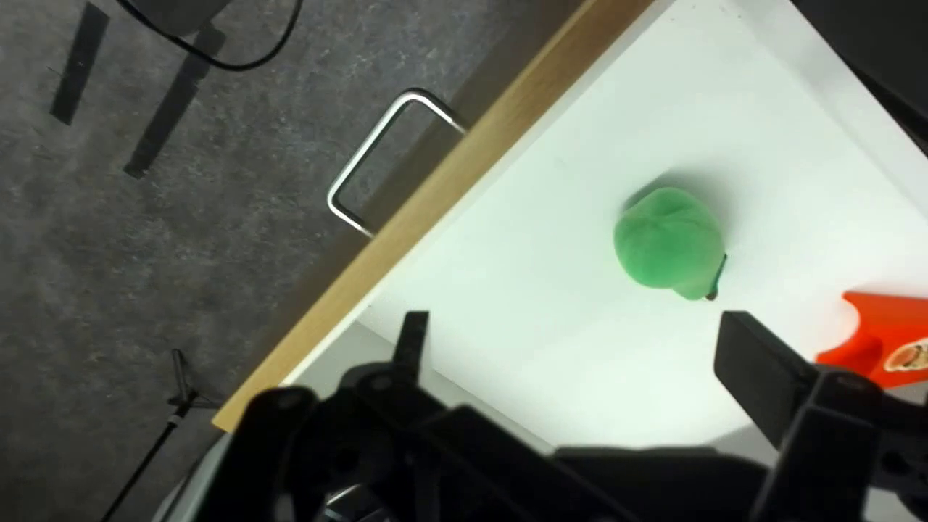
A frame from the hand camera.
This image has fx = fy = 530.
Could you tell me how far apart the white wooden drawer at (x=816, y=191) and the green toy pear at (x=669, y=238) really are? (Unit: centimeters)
11.3 cm
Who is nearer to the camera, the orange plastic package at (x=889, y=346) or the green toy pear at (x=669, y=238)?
the green toy pear
